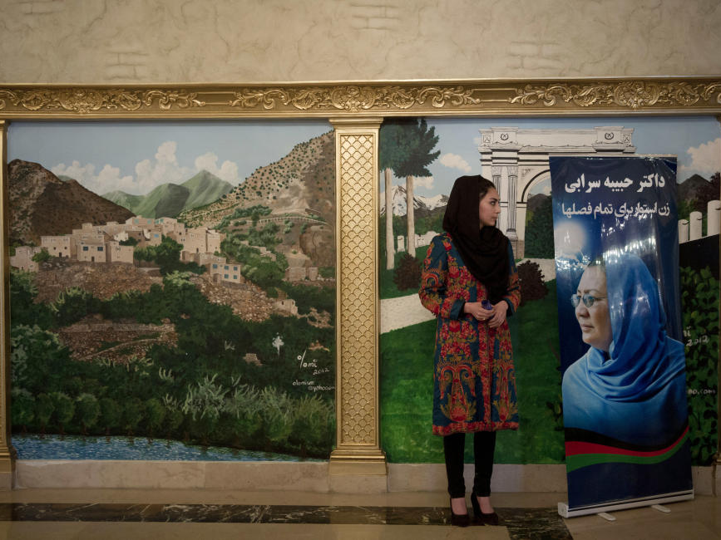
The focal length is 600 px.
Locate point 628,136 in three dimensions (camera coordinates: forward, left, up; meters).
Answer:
(3.51, -1.58, 0.79)

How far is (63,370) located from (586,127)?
11.4 ft

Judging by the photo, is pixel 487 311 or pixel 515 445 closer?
pixel 487 311

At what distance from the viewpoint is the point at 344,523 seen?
3.09m

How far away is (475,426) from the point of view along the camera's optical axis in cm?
298

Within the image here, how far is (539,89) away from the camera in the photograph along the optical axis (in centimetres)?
349

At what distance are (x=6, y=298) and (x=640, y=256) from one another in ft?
12.3

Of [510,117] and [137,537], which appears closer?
[137,537]

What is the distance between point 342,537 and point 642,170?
2.57m

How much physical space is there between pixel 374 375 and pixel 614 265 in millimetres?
1500

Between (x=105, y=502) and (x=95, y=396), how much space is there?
62 centimetres

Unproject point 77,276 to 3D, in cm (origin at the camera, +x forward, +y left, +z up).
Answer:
(369, 174, -4)

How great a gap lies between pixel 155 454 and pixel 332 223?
176 centimetres

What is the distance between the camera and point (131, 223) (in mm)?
3681

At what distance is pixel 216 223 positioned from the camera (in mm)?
3659

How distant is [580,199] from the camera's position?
335 centimetres

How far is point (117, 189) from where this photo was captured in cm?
369

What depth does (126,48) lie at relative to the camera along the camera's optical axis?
3.61m

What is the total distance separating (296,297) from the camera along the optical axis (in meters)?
3.62

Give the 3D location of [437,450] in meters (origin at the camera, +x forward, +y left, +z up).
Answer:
(3.54, -0.46, -1.07)

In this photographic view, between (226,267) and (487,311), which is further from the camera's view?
(226,267)
